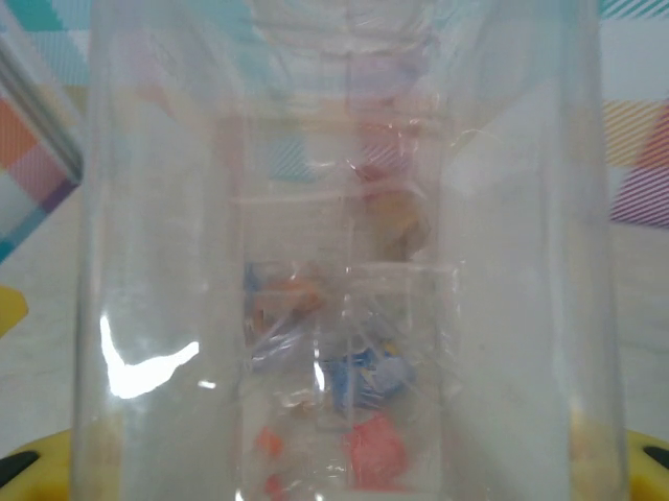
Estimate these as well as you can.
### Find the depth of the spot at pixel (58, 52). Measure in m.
About 0.646 m.

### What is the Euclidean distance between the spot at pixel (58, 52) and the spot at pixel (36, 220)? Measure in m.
About 0.324 m.

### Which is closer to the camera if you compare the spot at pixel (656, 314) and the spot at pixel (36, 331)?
The spot at pixel (656, 314).

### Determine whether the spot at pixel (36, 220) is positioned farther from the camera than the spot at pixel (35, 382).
Yes.

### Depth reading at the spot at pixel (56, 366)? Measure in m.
About 0.530 m.

